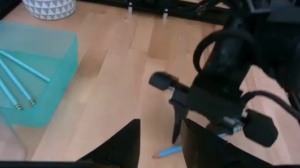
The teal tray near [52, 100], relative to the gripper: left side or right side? Left.
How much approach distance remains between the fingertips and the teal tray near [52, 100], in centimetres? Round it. 19 cm.
